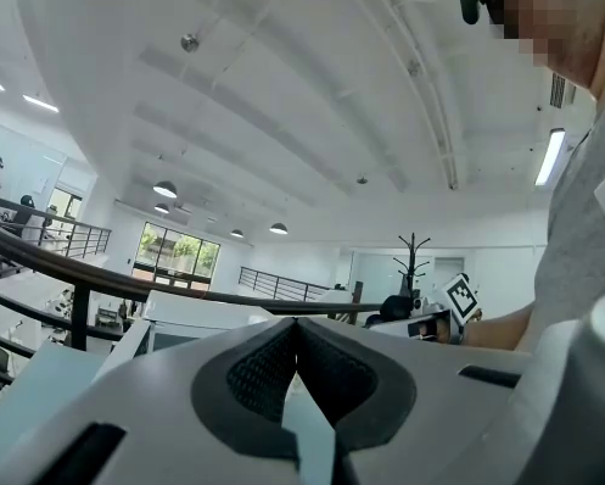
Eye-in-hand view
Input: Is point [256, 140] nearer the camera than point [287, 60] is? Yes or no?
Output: no
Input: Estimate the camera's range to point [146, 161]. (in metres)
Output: 3.63
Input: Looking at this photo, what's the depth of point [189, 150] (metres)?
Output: 3.49
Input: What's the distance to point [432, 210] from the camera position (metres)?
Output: 3.62
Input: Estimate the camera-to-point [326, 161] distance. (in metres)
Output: 3.80
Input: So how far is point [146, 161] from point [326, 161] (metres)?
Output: 4.64
